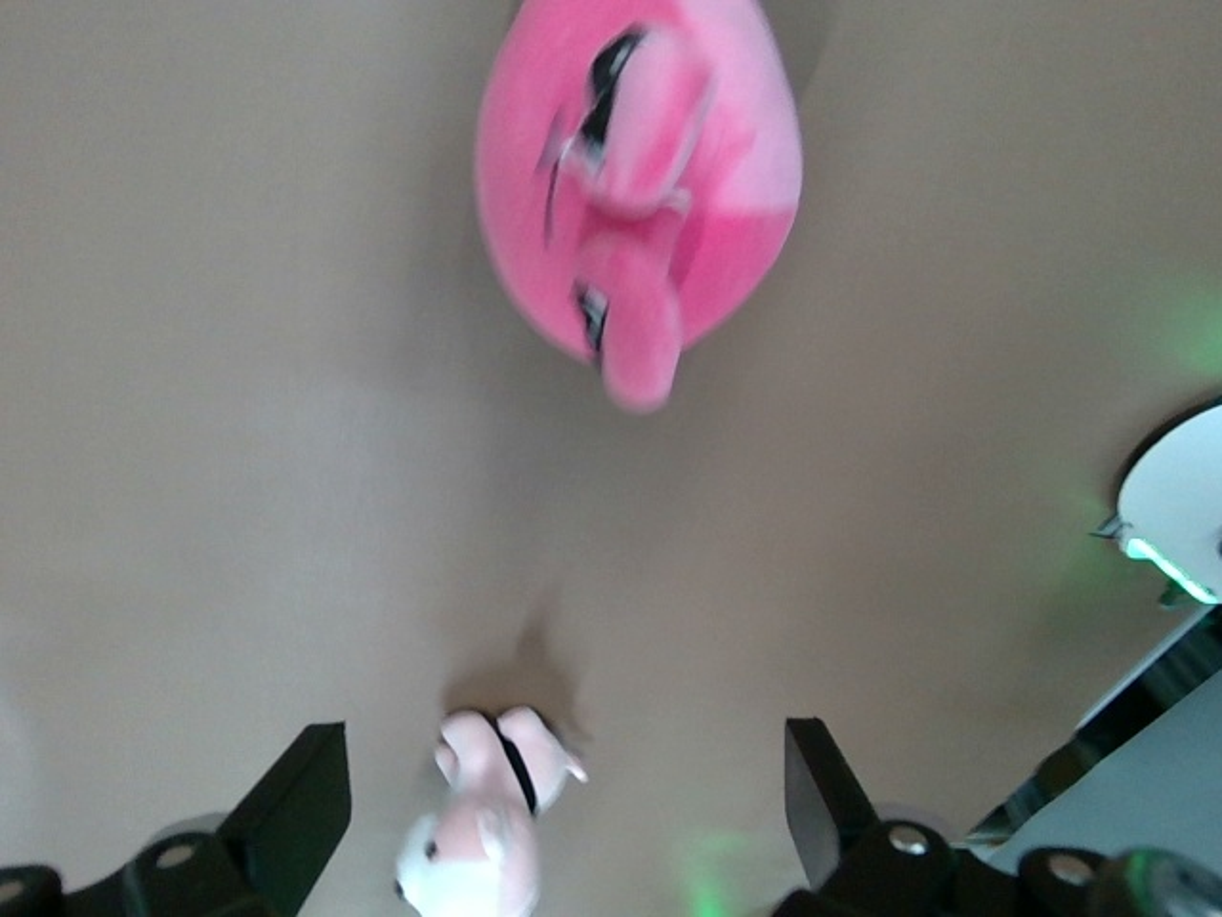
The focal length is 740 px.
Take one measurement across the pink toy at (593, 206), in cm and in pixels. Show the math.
Physical size ~ 14.1 cm
Edges: (480, 206), (795, 206)
Apparent size = 795 - 480 = 315 px
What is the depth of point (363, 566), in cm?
56.4
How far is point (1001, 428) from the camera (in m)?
0.571
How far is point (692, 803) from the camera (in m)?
0.842
